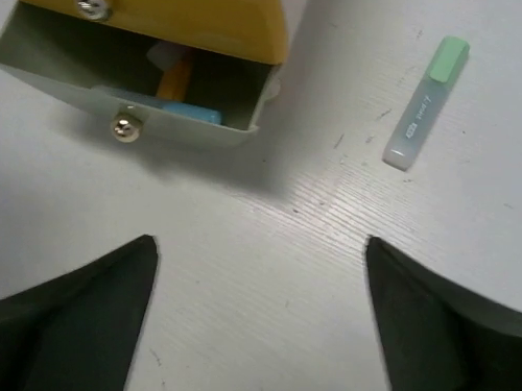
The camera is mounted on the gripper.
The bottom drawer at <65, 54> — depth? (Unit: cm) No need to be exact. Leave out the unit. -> 33
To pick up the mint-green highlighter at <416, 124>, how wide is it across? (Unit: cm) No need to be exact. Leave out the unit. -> 2
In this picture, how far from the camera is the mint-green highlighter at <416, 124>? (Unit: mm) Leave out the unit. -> 322
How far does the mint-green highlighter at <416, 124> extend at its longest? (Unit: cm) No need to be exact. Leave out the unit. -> 12
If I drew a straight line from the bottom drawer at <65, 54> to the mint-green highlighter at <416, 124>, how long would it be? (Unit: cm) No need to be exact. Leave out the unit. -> 29
